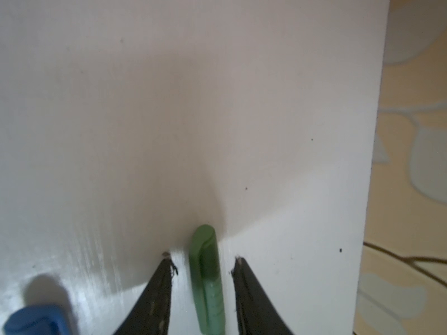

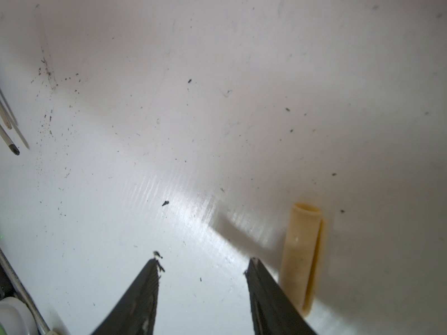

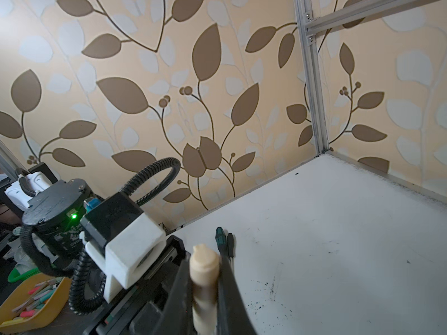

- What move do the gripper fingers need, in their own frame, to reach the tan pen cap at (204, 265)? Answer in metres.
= right: 0.001, up: 0.016 and back: 0.010
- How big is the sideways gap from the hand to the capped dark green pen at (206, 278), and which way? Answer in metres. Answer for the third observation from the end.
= right: 0.002
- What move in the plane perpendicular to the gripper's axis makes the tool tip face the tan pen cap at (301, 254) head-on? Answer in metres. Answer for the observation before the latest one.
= right: 0.050 and up: 0.007
